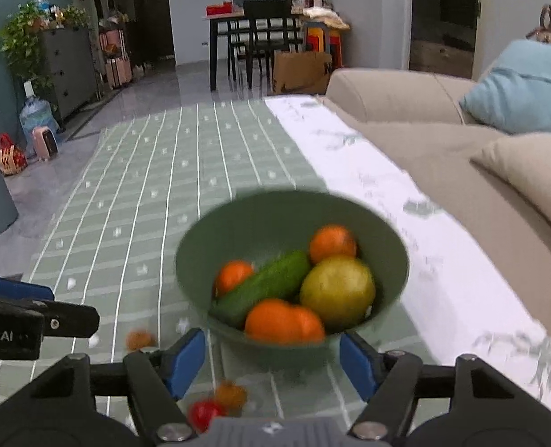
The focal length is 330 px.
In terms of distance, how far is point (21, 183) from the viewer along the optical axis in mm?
1649

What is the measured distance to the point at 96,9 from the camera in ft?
12.44

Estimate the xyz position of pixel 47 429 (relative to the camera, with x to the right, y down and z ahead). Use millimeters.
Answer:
(-45, 39, 44)

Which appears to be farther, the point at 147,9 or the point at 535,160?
the point at 147,9

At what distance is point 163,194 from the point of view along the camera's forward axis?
516 millimetres

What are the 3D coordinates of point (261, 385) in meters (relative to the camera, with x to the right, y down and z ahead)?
(-0.012, 0.132, 0.251)

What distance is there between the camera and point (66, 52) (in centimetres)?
238.5

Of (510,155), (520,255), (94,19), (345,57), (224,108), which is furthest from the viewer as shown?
(94,19)

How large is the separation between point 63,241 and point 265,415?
38.8cm

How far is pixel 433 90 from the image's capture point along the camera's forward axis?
35.22 inches

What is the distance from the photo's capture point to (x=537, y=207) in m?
0.42

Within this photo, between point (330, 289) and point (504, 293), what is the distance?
0.23m

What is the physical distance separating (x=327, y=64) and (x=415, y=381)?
2.64 meters

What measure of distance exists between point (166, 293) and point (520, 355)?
380 millimetres

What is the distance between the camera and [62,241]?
16.91 inches

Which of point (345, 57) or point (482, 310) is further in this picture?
point (345, 57)

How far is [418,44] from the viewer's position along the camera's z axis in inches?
109.10

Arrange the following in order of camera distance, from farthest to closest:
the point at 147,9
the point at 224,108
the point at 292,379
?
1. the point at 147,9
2. the point at 224,108
3. the point at 292,379

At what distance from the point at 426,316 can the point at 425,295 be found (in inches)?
1.19

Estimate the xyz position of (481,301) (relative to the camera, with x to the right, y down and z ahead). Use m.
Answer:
(0.228, 0.080, 0.311)

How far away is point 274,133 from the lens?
0.71 metres

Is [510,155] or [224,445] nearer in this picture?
[224,445]

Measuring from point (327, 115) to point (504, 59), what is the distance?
675mm
